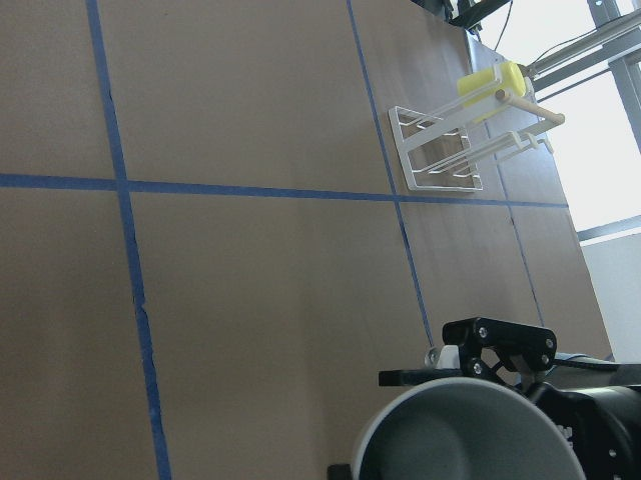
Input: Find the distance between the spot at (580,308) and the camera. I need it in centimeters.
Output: 110.5cm or so.
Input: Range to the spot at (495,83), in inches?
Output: Around 25.2in.
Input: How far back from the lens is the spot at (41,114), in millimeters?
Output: That's 357mm.
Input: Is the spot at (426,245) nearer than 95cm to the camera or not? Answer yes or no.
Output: Yes
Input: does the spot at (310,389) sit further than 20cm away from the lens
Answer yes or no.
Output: Yes
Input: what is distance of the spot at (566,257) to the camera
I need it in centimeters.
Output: Its depth is about 112.7cm.
